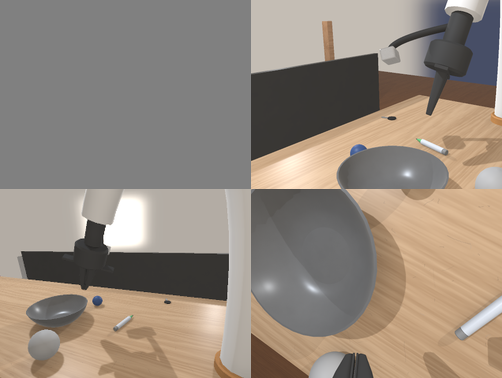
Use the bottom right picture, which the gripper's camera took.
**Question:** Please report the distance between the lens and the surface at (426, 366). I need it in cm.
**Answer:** Close to 24.2 centimeters.

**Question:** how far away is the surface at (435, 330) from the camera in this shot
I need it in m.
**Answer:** It's roughly 0.226 meters from the lens.

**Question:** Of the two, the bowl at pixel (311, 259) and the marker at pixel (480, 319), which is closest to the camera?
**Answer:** I'd say the marker.

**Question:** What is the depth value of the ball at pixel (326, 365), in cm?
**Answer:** Roughly 23.4 centimeters from the viewpoint.

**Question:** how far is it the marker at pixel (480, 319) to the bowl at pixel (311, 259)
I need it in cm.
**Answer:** It comes to 22.9 centimeters.

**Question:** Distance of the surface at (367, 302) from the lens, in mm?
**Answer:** Roughly 182 millimeters.

